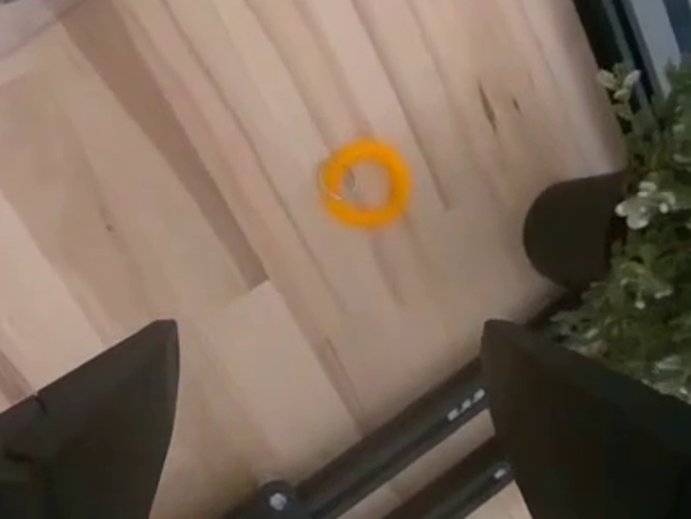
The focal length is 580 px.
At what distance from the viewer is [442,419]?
0.358 meters

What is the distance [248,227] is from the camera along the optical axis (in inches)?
12.37

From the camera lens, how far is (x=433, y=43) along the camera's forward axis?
34.2cm

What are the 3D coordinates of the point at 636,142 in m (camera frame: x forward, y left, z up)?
(0.281, -0.132, 0.054)

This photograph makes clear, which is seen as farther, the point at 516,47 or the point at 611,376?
the point at 516,47

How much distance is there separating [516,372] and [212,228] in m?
0.235

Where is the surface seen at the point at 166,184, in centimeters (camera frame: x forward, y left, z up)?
(29.5, 9.4, 3.9)

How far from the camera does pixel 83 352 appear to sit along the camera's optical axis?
11.39 inches

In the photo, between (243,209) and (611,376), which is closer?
(611,376)

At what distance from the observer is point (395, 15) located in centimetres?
33.1

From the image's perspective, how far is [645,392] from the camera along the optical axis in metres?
0.081

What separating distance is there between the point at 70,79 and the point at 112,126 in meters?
0.029

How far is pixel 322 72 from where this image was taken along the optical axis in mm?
319

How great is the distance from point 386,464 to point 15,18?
31.0cm

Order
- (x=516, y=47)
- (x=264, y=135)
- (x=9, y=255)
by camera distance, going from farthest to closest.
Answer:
1. (x=516, y=47)
2. (x=264, y=135)
3. (x=9, y=255)

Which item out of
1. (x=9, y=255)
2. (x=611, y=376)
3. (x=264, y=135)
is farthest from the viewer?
(x=264, y=135)

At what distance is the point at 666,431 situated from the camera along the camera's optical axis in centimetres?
7.0

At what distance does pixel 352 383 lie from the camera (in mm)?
351

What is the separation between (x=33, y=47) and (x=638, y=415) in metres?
0.290

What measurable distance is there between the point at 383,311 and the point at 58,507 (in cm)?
29.9

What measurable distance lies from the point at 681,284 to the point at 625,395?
0.621ft

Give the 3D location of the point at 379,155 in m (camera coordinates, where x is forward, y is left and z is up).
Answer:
(0.338, -0.019, 0.060)

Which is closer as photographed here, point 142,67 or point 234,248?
point 142,67
